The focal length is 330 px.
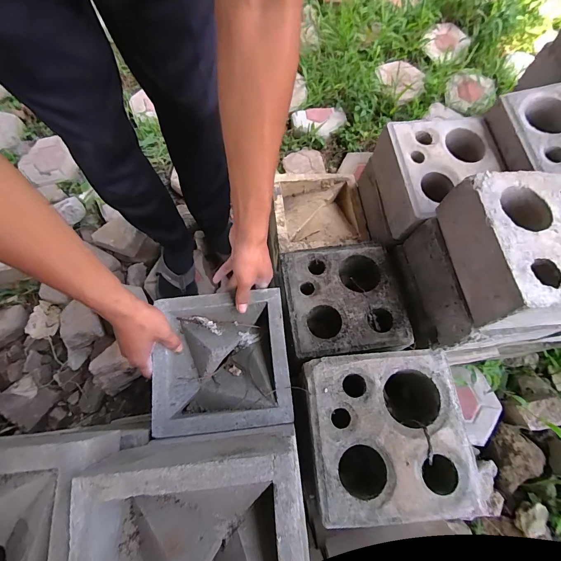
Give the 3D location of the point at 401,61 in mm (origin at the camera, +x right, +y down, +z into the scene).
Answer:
(459, -830, 1238)

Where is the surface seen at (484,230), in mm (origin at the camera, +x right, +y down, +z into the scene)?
(266, -65, 426)

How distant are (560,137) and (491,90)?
0.880 m

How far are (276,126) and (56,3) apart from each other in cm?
30.9

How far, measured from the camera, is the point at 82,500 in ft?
0.938

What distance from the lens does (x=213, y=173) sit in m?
0.628

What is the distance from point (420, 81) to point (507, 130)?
0.807m

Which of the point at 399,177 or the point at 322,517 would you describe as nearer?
the point at 322,517

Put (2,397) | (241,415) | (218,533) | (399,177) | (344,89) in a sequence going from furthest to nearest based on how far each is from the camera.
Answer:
(344,89)
(2,397)
(399,177)
(241,415)
(218,533)

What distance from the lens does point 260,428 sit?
457 millimetres

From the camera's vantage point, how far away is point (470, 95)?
122.3 cm

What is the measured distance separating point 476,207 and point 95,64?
0.558 metres

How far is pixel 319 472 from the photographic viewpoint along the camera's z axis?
40.7 cm

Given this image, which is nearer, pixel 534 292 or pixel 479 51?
pixel 534 292

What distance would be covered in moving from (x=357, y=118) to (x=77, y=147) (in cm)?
95.8

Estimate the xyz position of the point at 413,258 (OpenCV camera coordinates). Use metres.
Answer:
(0.236, -0.039, 0.581)

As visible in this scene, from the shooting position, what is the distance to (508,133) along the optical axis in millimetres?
569

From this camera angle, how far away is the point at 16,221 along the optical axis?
0.952ft

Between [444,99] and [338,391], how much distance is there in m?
1.272

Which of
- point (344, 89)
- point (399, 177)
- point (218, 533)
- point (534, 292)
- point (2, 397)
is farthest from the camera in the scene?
point (344, 89)

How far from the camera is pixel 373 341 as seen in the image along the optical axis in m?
0.544

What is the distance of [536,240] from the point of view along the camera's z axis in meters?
0.415

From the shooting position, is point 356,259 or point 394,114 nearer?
point 356,259
